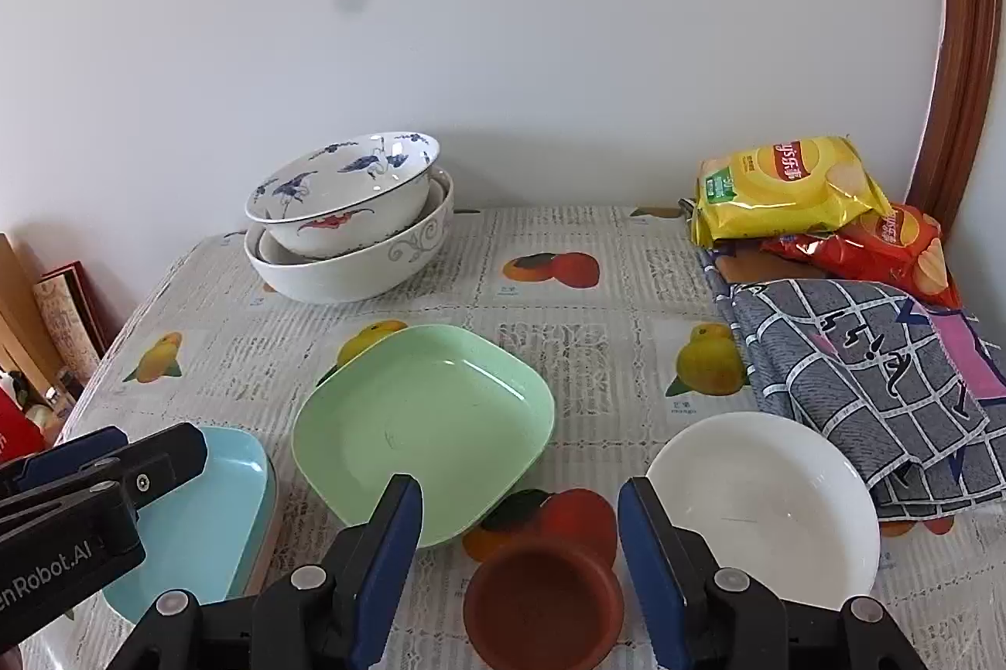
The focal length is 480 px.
With respect to the small brown dish at pixel 546,608, where is the green plate at pixel 426,424 in depth from the camera: closer or farther? farther
To reach the yellow chip bag at pixel 781,186, which is stationary, would the white plate at pixel 770,496 move closer to the camera or farther from the camera? farther
From the camera's view, to reach the small brown dish at pixel 546,608, which way must the yellow chip bag at pixel 781,186 travel horizontally? left
In the camera view, which way is the white plate at pixel 770,496 from the green plate at pixel 426,424: left or right? right
